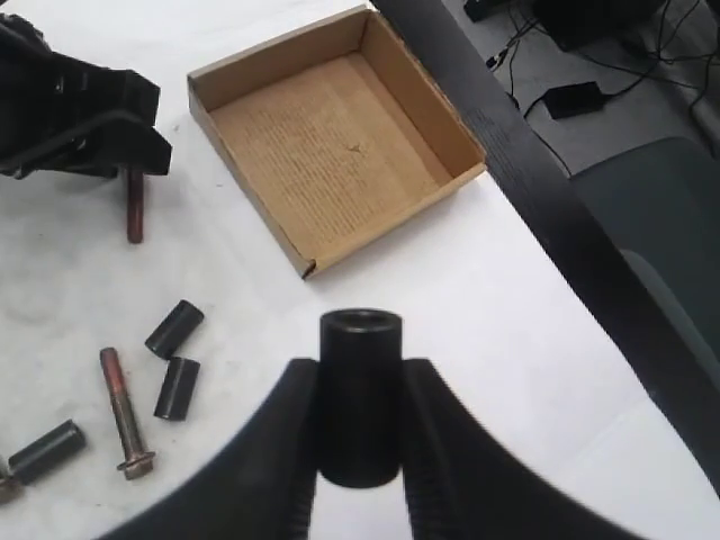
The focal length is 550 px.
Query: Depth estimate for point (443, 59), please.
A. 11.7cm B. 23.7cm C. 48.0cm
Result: C. 48.0cm
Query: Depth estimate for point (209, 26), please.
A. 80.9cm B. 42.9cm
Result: B. 42.9cm
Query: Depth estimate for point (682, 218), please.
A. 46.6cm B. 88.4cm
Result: B. 88.4cm
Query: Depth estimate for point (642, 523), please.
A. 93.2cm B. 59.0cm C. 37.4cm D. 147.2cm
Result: C. 37.4cm
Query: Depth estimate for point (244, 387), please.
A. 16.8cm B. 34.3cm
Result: B. 34.3cm
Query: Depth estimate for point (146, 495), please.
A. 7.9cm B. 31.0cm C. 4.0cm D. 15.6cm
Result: B. 31.0cm
